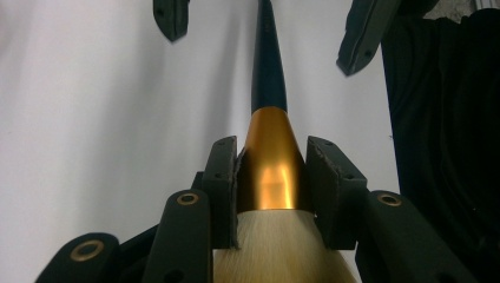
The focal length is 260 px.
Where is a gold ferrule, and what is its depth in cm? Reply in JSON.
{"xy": [271, 173], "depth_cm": 8.6}
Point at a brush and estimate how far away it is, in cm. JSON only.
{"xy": [282, 255], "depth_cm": 6.4}
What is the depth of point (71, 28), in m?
0.212
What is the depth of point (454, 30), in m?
0.346
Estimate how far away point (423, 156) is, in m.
0.290
